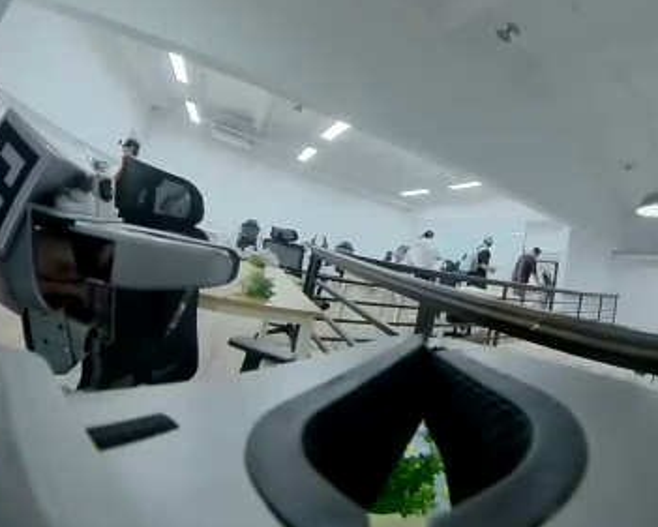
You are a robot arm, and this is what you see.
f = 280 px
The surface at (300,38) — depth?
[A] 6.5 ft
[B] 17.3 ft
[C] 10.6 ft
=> [A] 6.5 ft
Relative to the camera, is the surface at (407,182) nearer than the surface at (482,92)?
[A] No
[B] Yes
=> [A] No
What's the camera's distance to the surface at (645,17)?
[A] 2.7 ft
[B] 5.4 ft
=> [A] 2.7 ft
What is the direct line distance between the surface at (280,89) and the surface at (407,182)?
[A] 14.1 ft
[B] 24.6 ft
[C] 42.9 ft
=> [A] 14.1 ft
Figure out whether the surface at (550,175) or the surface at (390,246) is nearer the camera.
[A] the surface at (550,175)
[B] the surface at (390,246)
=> [A] the surface at (550,175)
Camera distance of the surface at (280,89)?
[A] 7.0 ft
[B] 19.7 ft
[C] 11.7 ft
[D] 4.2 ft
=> [A] 7.0 ft
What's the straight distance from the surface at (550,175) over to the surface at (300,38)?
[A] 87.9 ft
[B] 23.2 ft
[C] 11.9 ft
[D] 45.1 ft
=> [C] 11.9 ft
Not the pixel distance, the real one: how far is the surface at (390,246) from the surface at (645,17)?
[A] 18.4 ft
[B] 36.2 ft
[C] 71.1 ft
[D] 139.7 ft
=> [A] 18.4 ft
